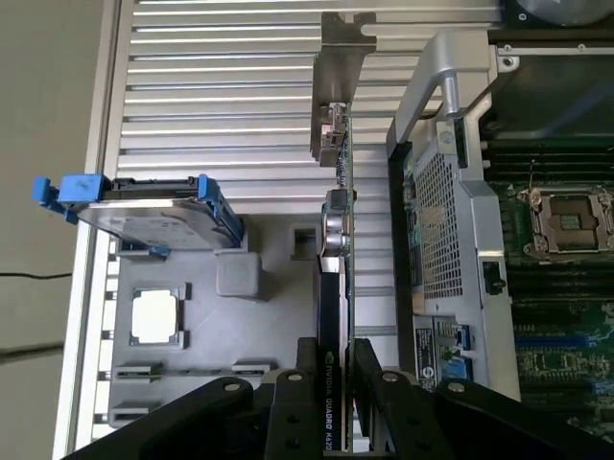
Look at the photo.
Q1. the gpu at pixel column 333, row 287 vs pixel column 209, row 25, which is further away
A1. Pixel column 209, row 25

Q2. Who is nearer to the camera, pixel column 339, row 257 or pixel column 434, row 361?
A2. Pixel column 339, row 257

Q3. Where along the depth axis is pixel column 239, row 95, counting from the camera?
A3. ~43.5 centimetres

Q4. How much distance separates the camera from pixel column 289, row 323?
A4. ~37.8 centimetres

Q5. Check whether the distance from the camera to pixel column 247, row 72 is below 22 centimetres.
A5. Nope

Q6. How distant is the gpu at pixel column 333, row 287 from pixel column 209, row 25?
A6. ~42.4 centimetres

